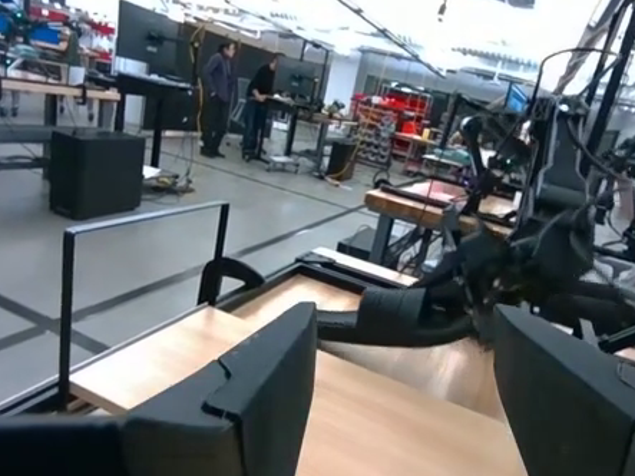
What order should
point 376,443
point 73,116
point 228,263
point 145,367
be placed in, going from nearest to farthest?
point 376,443, point 145,367, point 228,263, point 73,116

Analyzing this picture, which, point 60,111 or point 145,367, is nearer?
point 145,367

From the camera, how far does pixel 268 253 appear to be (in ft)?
11.39

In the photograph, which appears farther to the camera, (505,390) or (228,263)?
(228,263)

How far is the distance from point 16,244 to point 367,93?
3870 millimetres

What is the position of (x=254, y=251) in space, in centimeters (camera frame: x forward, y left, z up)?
(346.8, 44.7, -10.1)

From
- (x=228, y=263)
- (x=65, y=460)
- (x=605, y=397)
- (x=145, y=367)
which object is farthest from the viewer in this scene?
(x=228, y=263)

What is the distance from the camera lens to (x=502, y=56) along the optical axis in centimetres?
480.7

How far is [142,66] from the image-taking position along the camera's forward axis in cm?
404.2

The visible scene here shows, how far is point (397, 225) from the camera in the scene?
8.621 ft

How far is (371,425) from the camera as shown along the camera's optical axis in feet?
1.42

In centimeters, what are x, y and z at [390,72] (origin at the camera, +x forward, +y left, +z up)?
(532.4, -85.5, 191.0)

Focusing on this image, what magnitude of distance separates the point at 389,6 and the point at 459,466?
5.51 meters

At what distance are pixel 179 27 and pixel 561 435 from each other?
469.0 cm

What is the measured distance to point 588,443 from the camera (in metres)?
0.06

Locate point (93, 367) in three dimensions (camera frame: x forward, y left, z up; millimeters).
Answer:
(451, 205, -120)

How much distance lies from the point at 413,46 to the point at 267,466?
5.62m

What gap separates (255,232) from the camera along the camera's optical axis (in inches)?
151.69

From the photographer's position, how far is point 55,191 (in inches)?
136.08

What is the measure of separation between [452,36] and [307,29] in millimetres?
1651

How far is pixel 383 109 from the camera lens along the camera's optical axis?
526.9 centimetres

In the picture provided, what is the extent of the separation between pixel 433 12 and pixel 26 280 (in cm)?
453.5

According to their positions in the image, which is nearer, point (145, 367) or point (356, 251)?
point (145, 367)
